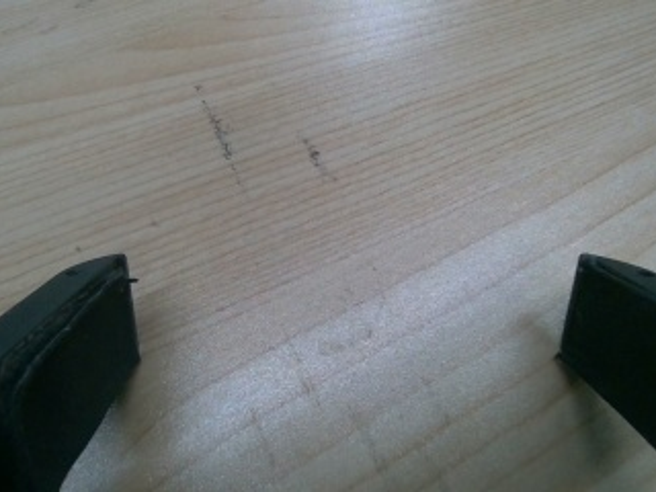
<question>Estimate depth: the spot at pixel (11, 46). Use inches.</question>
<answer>5.2 inches</answer>
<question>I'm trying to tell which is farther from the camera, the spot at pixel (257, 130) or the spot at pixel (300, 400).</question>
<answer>the spot at pixel (257, 130)</answer>
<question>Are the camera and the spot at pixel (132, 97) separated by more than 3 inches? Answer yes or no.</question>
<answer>yes</answer>
